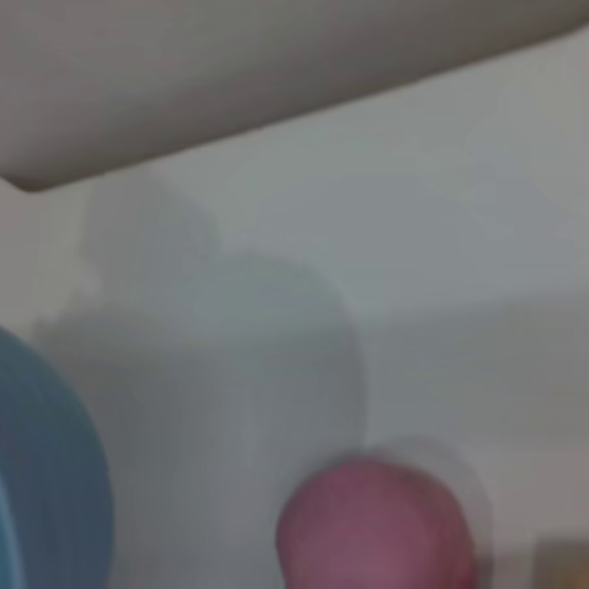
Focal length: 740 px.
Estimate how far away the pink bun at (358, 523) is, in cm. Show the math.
Actual span ≈ 5.8 cm
Opposite edges: (279, 523), (466, 523)
Span in pixels = 466 − 279 = 187 px
Distance = focal length × actual span / span in pixels = 740 × 5.8 / 187 = 23.0 cm
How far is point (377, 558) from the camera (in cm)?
20.8
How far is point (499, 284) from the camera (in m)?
0.270
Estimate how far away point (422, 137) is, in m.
0.312
